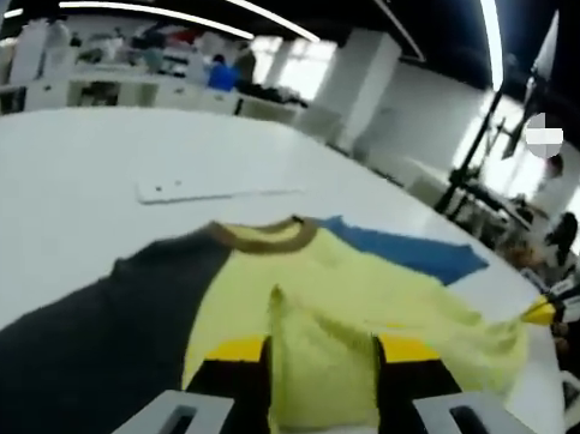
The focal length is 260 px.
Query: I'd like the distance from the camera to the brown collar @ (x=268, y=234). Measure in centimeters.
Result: I'd estimate 27.2 centimeters.
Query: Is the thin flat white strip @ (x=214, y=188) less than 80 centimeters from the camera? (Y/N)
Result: Y.
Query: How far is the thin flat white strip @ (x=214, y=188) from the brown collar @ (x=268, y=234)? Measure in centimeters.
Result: About 11.7 centimeters.
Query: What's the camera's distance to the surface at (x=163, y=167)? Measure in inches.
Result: I'd say 13.6 inches.
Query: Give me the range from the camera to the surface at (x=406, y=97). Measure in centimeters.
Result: The camera is 411.5 centimeters from the surface at (x=406, y=97).
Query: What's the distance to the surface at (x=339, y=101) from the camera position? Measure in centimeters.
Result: About 388.6 centimeters.
